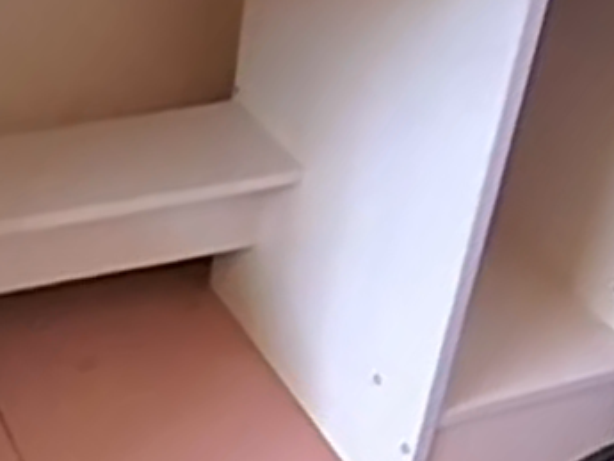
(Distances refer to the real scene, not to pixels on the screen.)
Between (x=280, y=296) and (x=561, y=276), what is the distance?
0.265 meters

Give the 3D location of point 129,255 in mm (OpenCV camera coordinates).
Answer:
(-179, 25, 1264)

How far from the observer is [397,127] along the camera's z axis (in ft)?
3.521

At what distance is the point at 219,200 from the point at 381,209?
20.4 centimetres

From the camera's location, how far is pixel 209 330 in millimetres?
1297

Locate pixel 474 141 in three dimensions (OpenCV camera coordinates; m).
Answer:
(0.126, -0.068, 0.983)

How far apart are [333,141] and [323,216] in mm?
75

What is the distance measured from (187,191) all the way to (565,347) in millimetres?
394

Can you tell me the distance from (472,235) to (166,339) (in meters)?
0.386

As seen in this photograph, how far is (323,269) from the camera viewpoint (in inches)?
47.02

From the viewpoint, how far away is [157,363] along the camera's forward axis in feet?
4.103

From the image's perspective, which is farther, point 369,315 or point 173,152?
point 173,152

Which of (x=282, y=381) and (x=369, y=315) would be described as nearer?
(x=369, y=315)

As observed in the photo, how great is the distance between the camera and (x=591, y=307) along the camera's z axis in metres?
1.234

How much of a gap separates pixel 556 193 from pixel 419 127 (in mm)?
199

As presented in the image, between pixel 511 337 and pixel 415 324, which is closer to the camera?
pixel 415 324

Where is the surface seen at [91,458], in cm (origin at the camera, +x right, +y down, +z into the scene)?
(-20.3, 21.5, 117.9)

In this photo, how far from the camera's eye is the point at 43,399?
3.911 ft

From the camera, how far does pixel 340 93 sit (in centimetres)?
114.5

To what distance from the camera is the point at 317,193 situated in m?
1.187

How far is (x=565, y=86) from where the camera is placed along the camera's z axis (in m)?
1.109
